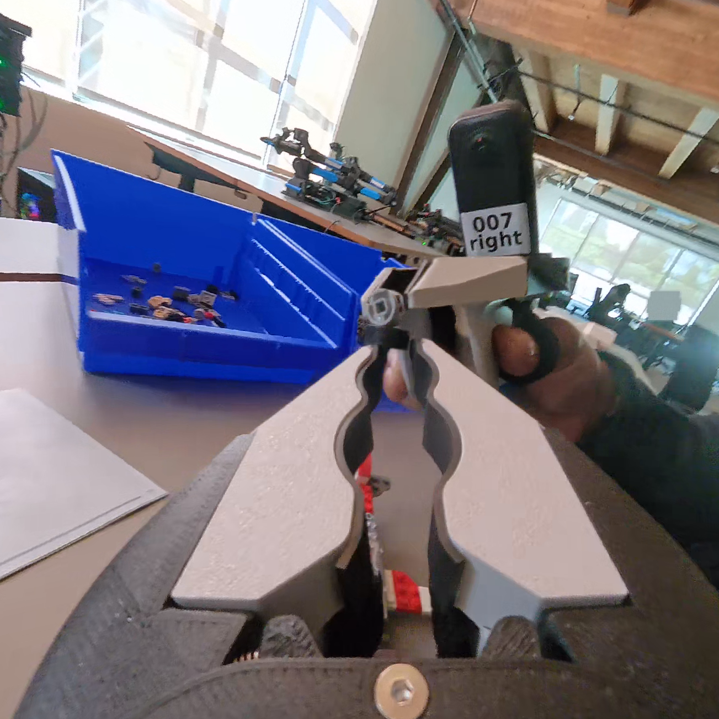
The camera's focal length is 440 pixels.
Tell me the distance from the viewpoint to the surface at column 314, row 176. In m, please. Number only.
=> 2.49
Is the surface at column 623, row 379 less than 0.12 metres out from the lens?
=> no
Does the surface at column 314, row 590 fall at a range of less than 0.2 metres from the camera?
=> yes
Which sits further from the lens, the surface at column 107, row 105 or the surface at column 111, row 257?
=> surface at column 107, row 105
